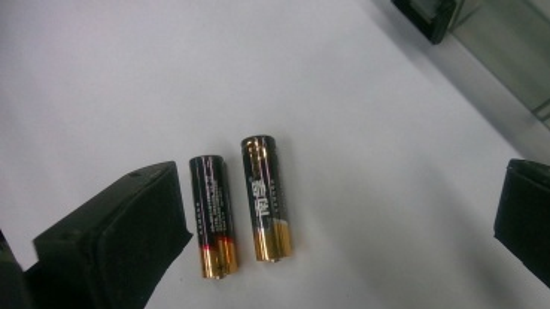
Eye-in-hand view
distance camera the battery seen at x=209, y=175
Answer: About 5.2 inches
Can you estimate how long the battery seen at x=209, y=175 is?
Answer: About 1.9 inches
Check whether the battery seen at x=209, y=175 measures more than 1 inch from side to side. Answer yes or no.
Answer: No
